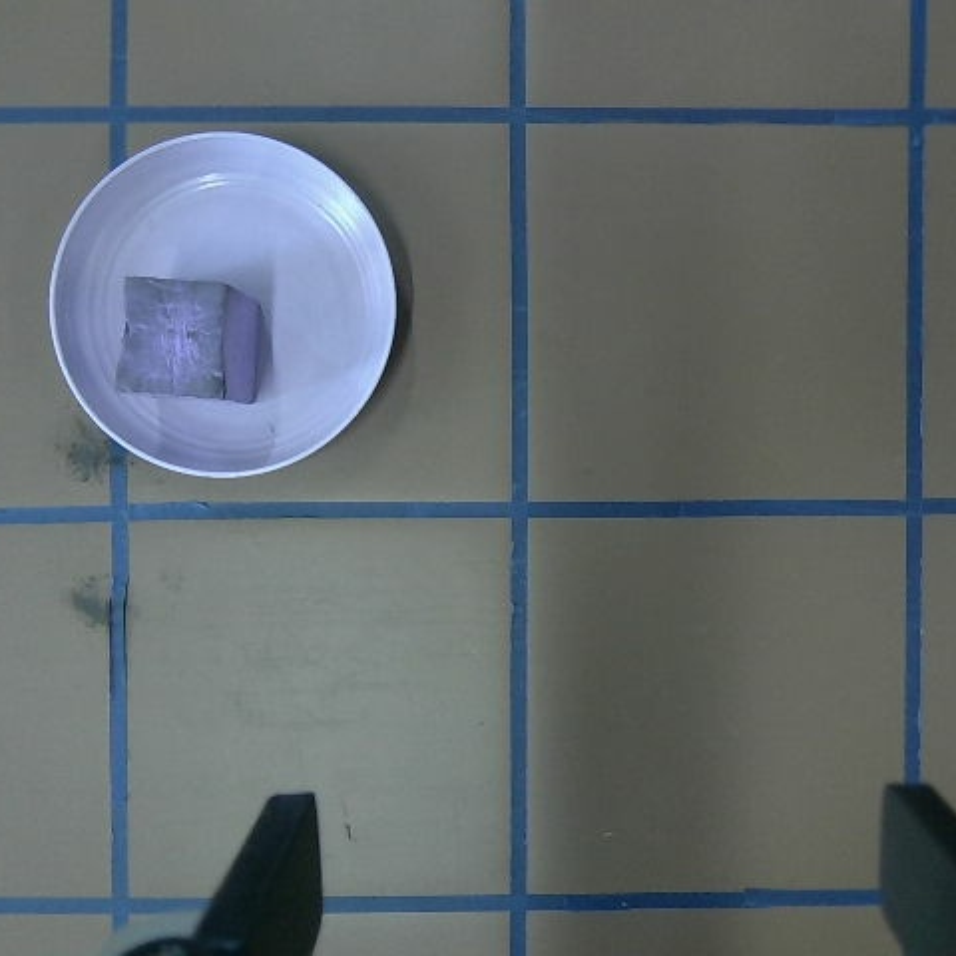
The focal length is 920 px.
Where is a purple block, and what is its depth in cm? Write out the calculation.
Location: (190, 339)
Edges: (123, 333), (262, 346)
Size in the image = sqrt((262 - 123)^2 + (346 - 333)^2) = 140 px
True size ≈ 7.6 cm
Distance = focal length * true size / size in the image = 920 * 7.6 / 140 = 49.9 cm
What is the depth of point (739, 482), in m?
0.559
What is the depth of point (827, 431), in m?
0.560
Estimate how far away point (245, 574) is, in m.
0.555
